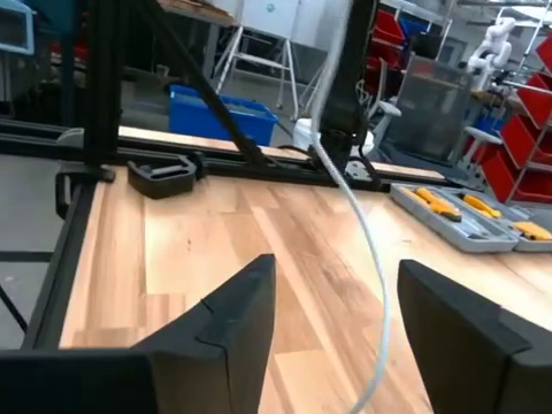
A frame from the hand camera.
Distance between the spot at pixel (9,202) and the spot at pixel (124,53) please
Give it in centimeters. Tell me briefly. Answer: It comes to 156.5 cm.
Report the depth value at the spot at pixel (422,227). Give it in centimeters. Tell me briefly. Answer: The depth is 57.2 cm.
The spot at pixel (240,194) from the spot at pixel (422,227), distance in centimeters? Tell me briefly. Answer: Approximately 28.8 cm.
Is the spot at pixel (338,161) or is the spot at pixel (240,194) the farther one from the camera? Tell me briefly. Answer: The spot at pixel (338,161), I'd say.
Figure out the depth difference between the spot at pixel (9,202) and the closer spot at pixel (124,53)
Give it in centimeters. Tell me briefly. Answer: The spot at pixel (9,202) sits 122.1 cm further back.
